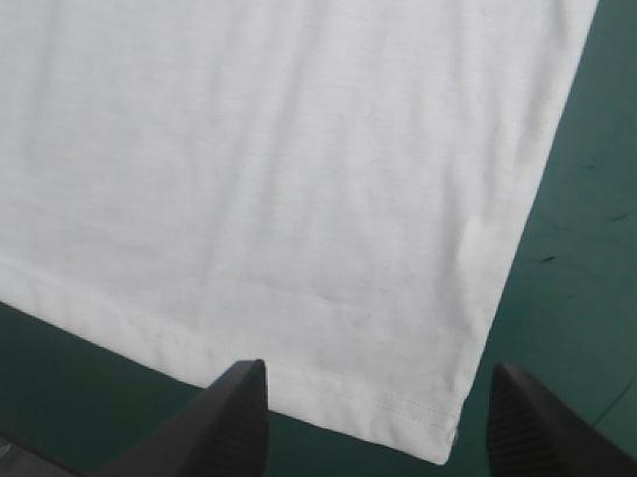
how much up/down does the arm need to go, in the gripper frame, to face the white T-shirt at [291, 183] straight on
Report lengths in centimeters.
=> Shift 1.3 centimeters up to line up.
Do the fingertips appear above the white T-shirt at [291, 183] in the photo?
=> No.
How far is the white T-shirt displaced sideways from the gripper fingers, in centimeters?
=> For the white T-shirt: 3.7 centimeters to the left.
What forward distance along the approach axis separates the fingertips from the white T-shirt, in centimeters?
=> Around 14.3 centimeters forward.
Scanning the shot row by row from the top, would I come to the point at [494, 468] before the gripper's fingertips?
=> No.
